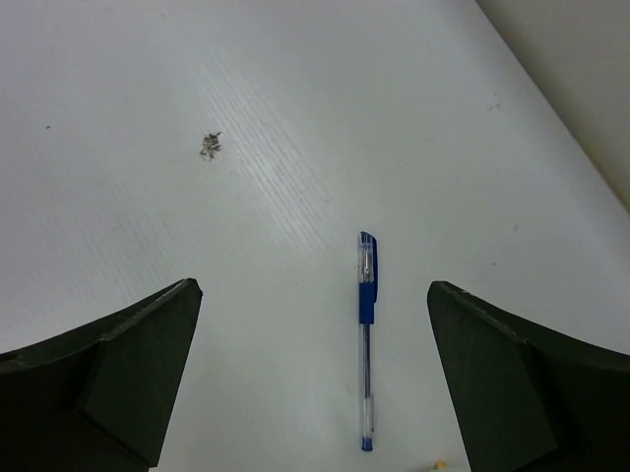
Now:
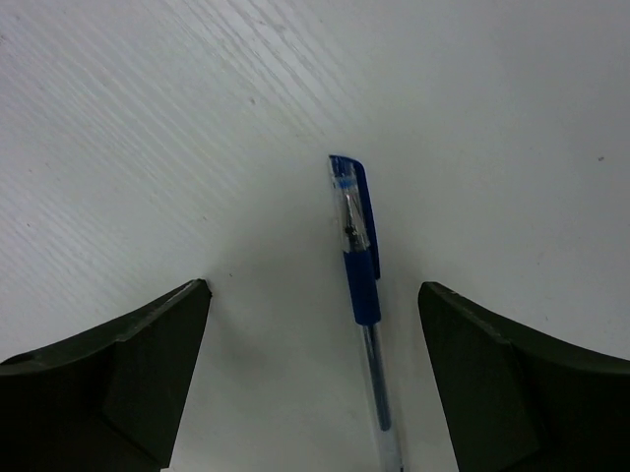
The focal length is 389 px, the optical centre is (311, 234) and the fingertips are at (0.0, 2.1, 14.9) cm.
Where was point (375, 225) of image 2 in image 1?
[377, 270]
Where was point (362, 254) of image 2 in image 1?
[369, 284]
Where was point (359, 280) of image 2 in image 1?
[366, 299]
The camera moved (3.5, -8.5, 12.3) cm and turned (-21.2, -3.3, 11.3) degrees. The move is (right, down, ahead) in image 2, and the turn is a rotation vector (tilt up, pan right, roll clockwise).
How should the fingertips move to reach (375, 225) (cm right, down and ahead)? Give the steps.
In image 1: (377, 270)
Lens distortion: small
Without the rotation = (377, 270) rotated by (21.2, 3.3, -11.3) degrees = (395, 106)
Parallax in y = 106 - 225 = -119 px
Pixels from centre = 106 - 234 = -128 px
Depth = (focal length × move down - pixels from centre × move ahead) / parallax = (389 × (-8.5) - (-128) × 12.3) / (-119) = (-3306.5 - (-1574.4)) / (-119) = -1732.1 / (-119) = 14.6 cm
Right of the camera = (x - centre x) × depth / focal length = (375 - 311) × 14.6 / 389 = 2.4 cm
Down from the camera = (y - centre y) × depth / focal length = (225 - 234) × 14.6 / 389 = -0.3 cm
From the fingertips = (right, down, depth) - fingertips = (2.4, -0.3, 14.6) - (0.0, 2.1, 14.9) = (2.4, -2.4, -0.3) cm
Between the fingers? no
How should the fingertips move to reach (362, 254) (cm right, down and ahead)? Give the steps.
In image 1: (369, 284)
Lens distortion: small
Without the rotation = (369, 284) rotated by (21.2, 3.3, -11.3) degrees = (389, 123)
Parallax in y = 123 - 254 = -131 px
Pixels from centre = 123 - 234 = -111 px
Depth = (focal length × move down - pixels from centre × move ahead) / parallax = (389 × (-8.5) - (-111) × 12.3) / (-131) = (-3306.5 - (-1365.3)) / (-131) = -1941.2 / (-131) = 14.8 cm
Right of the camera = (x - centre x) × depth / focal length = (362 - 311) × 14.8 / 389 = 1.9 cm
Down from the camera = (y - centre y) × depth / focal length = (254 - 234) × 14.8 / 389 = 0.8 cm
From the fingertips = (right, down, depth) - fingertips = (1.9, 0.8, 14.8) - (0.0, 2.1, 14.9) = (1.9, -1.3, -0.1) cm
Between the fingers? maybe
